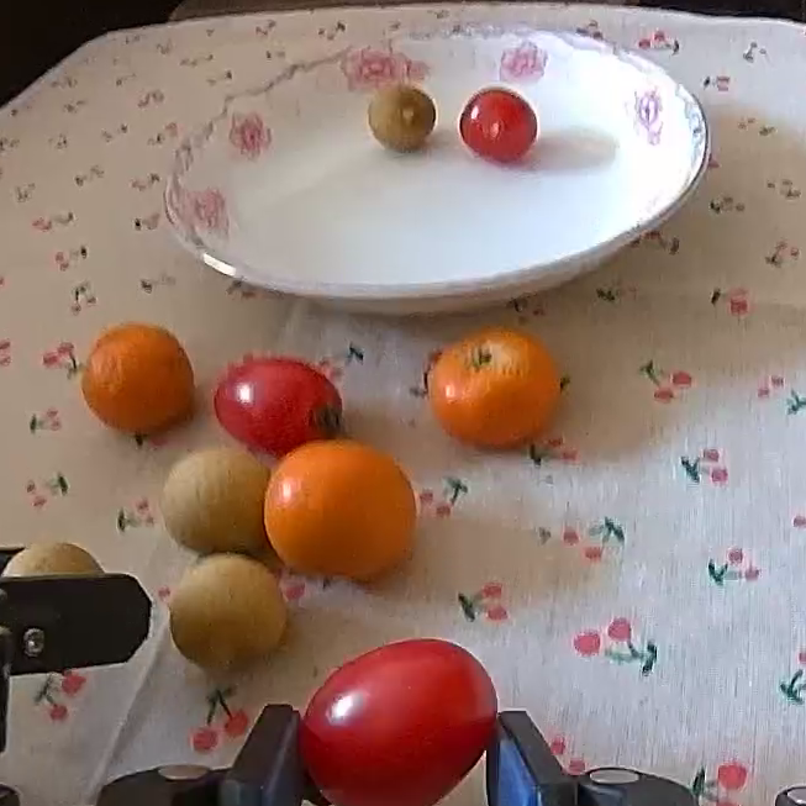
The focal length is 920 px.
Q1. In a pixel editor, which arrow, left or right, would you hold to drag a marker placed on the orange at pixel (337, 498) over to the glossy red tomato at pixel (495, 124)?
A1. right

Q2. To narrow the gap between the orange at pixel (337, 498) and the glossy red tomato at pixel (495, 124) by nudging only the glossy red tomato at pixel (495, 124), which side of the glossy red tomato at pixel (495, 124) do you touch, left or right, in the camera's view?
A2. right

